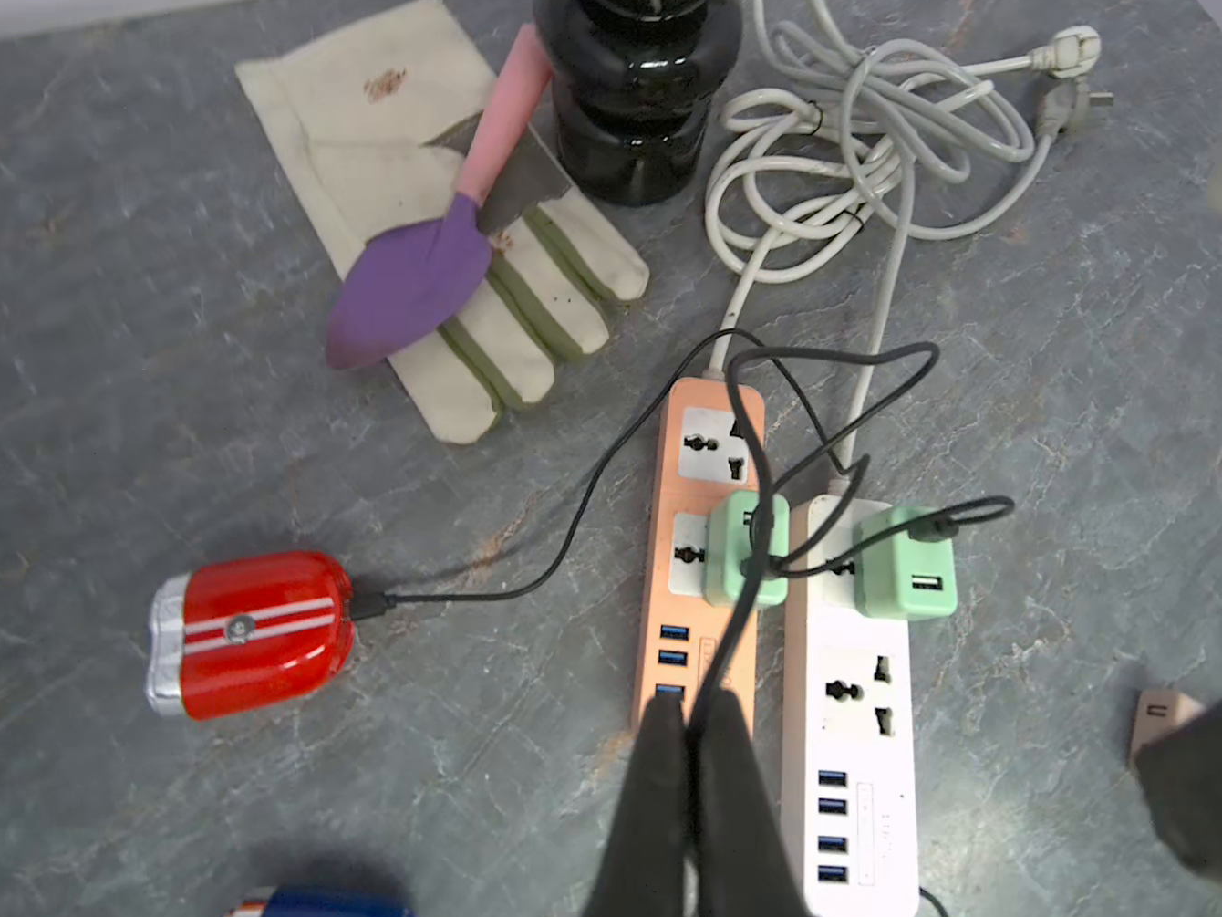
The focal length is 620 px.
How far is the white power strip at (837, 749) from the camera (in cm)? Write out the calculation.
Actual size ≈ 5.5 cm
Opposite edges: (783, 752), (912, 746)
Apparent size = √((912 - 783)² + (752 - 746)²) = 129 px
Distance = focal length · actual size / apparent size = 620 · 5.5 / 129 = 26.4 cm
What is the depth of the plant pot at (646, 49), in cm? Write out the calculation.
Actual size ≈ 9.6 cm
Opposite edges: (538, 29), (738, 53)
Apparent size = √((738 - 538)² + (53 - 29)²) = 201 px
Distance = focal length · actual size / apparent size = 620 · 9.6 / 201 = 29.6 cm
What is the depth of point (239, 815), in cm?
24.8
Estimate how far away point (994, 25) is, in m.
0.481
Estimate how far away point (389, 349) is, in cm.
30.0
